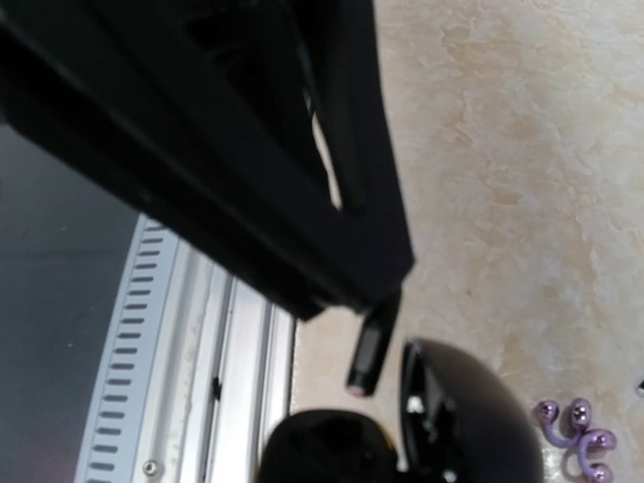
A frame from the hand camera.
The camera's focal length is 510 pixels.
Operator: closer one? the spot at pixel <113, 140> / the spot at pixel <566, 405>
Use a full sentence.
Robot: In this photo, of the spot at pixel <113, 140> and the spot at pixel <566, 405>, the one closer to the camera is the spot at pixel <113, 140>.
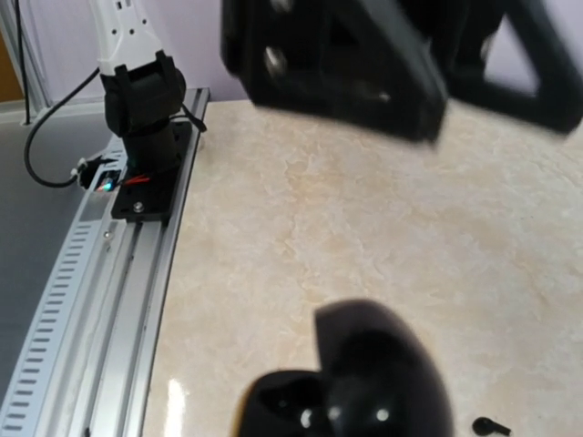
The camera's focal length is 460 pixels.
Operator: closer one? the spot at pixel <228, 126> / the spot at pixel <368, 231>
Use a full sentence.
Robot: In this photo, of the spot at pixel <228, 126> and the spot at pixel <368, 231>, the one closer to the camera is the spot at pixel <368, 231>.
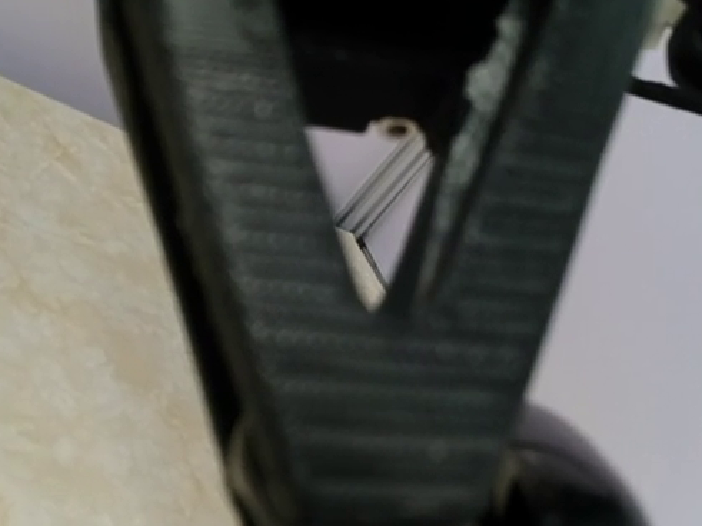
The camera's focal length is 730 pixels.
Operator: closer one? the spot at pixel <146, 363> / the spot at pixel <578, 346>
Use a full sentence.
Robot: In this photo, of the spot at pixel <146, 363> and the spot at pixel <578, 346>, the one closer to the camera is the spot at pixel <146, 363>.
